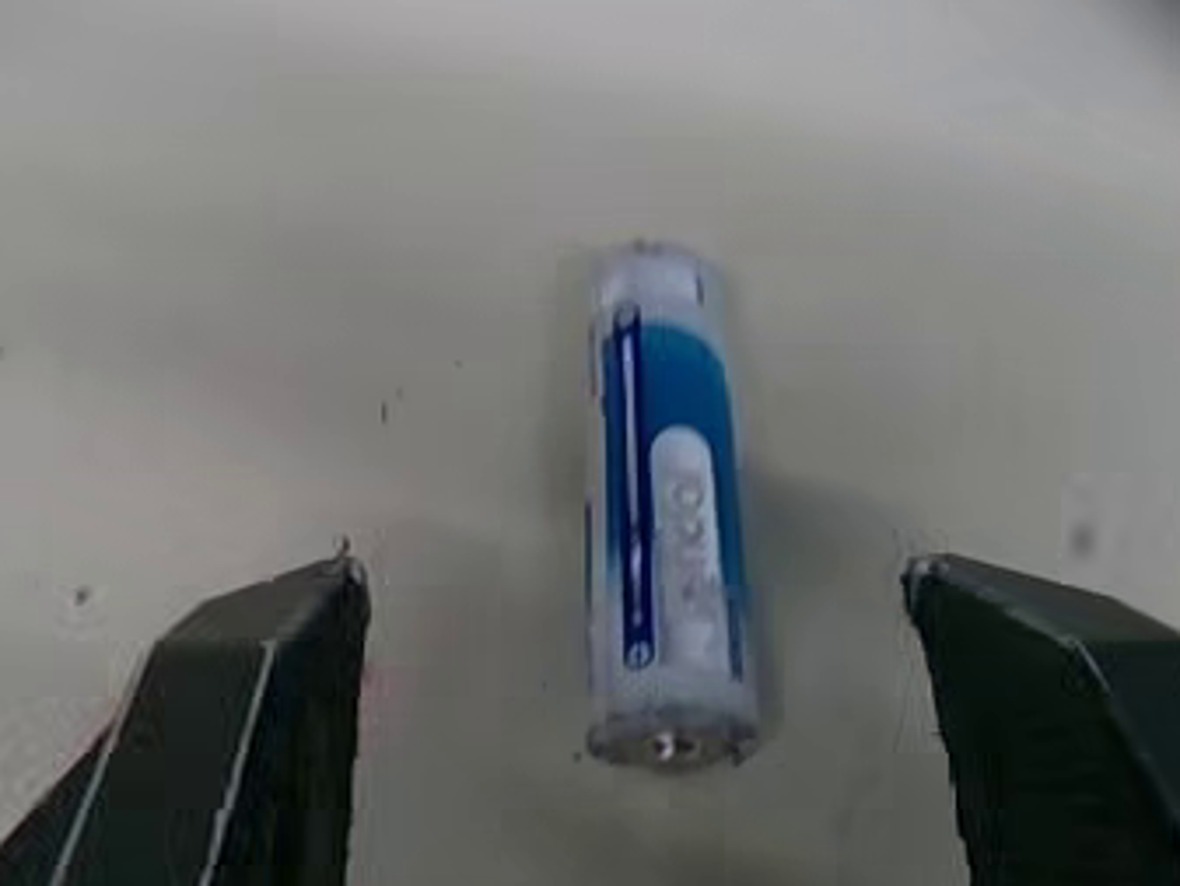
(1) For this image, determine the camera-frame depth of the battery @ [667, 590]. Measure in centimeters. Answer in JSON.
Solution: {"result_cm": 11}
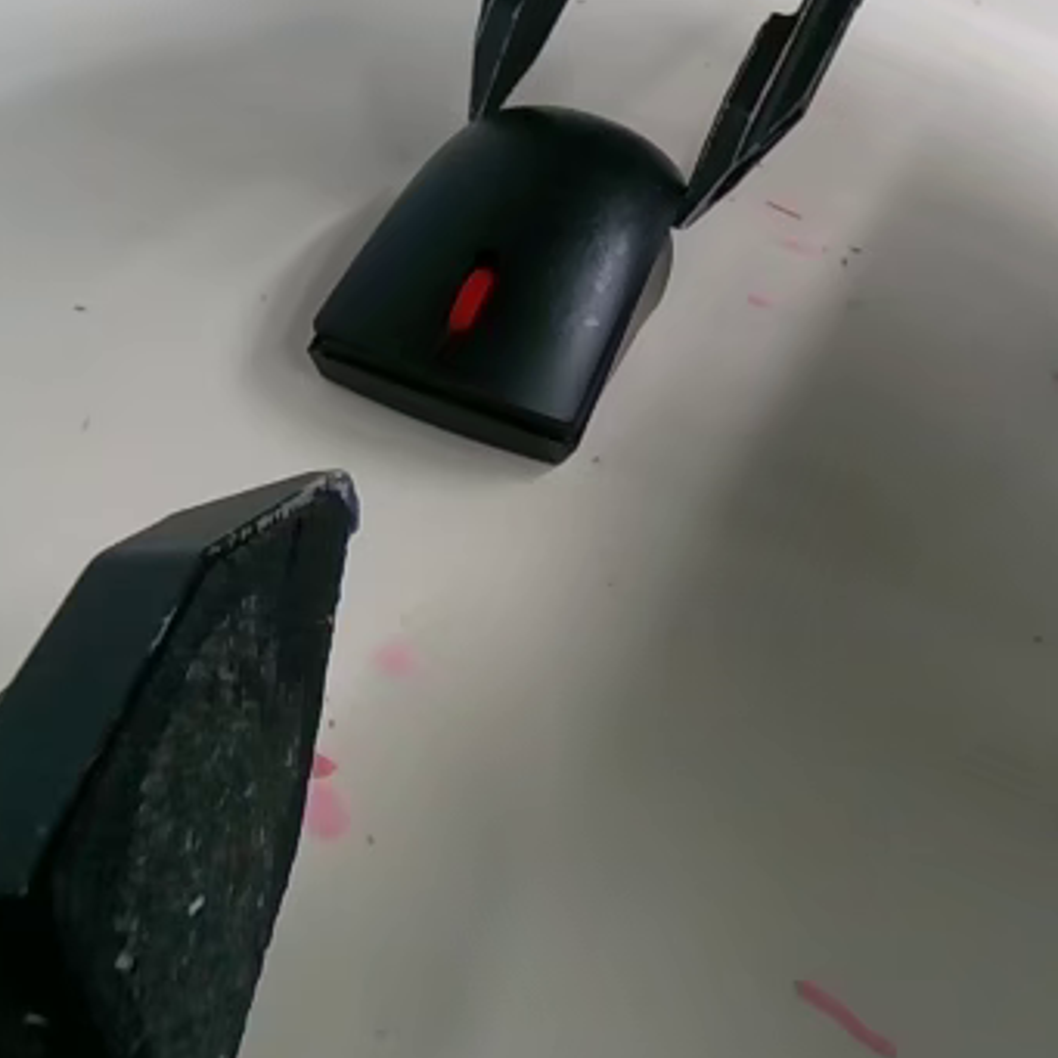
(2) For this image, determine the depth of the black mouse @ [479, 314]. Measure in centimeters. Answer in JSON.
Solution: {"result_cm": 25}
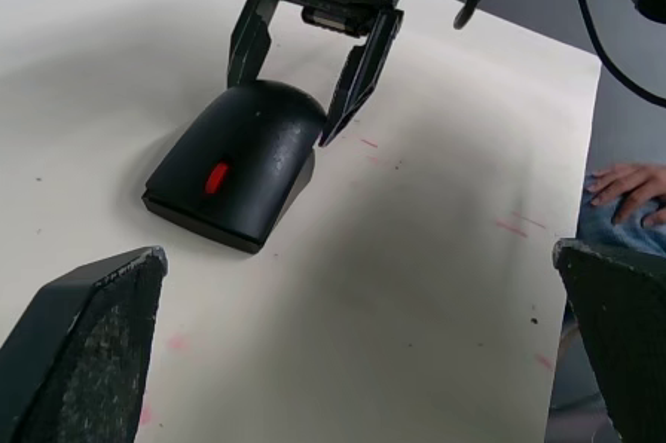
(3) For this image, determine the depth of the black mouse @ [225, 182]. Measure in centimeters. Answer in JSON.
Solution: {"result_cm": 26}
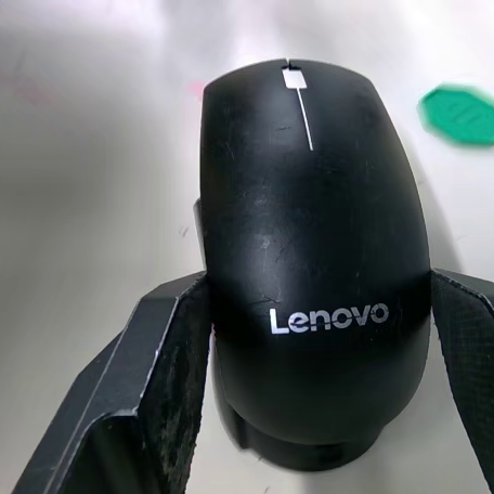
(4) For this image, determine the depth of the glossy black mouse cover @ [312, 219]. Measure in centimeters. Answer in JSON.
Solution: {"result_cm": 9}
